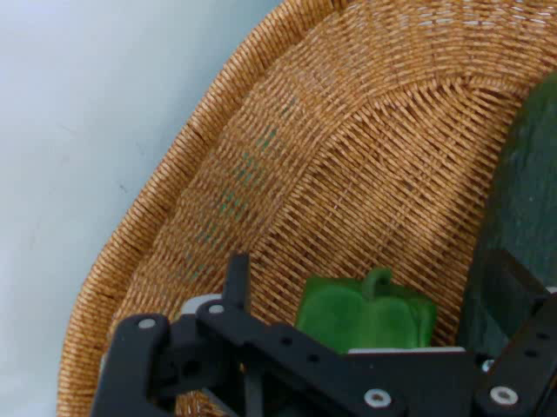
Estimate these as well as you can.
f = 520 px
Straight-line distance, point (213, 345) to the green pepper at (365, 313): 0.110 m.
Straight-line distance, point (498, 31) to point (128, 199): 0.238 m.
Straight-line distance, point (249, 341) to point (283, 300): 0.178 m.
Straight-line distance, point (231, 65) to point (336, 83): 0.067 m.
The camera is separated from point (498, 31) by 0.283 m.
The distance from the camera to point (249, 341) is 0.118 m.
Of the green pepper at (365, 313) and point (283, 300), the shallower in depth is the green pepper at (365, 313).
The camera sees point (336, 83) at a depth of 0.293 m.
